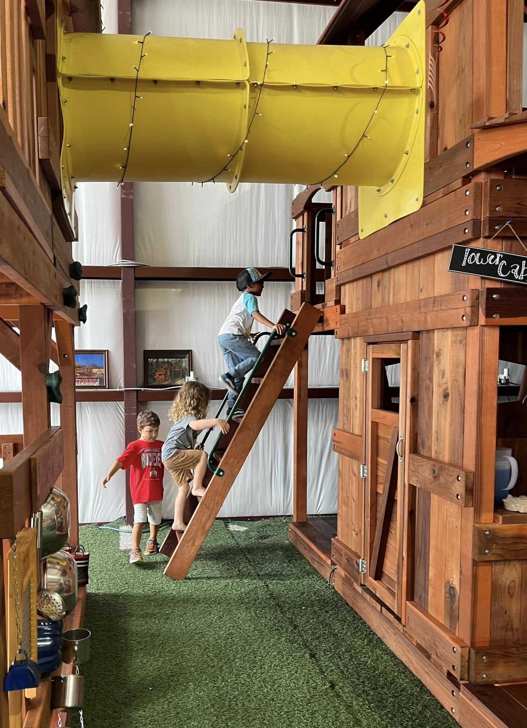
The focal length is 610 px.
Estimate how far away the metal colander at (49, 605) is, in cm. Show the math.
Opposite edges: (51, 591), (51, 620)
Physical size ~ 14.0 cm
Size in the image = 620 - 591 = 29 px
Depth = focal length * physical size / size in the image = 610 * 14.0 / 29 = 294.5 cm
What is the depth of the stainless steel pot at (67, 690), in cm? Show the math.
Opposite edges: (67, 675), (67, 711)
Physical size ~ 16.2 cm
Size in the image = 711 - 675 = 36 px
Depth = focal length * physical size / size in the image = 610 * 16.2 / 36 = 274.5 cm
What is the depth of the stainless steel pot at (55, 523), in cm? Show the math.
Opposite edges: (55, 487), (54, 553)
Physical size ~ 30.7 cm
Size in the image = sqrt((55 - 54)**2 + (553 - 487)**2) = 66 px
Depth = focal length * physical size / size in the image = 610 * 30.7 / 66 = 283.7 cm
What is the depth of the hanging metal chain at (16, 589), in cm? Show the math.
Opposite edges: (13, 540), (19, 653)
Physical size ~ 35.1 cm
Size in the image = sqrt((19 - 13)**2 + (653 - 540)**2) = 113 px
Depth = focal length * physical size / size in the image = 610 * 35.1 / 113 = 189.5 cm
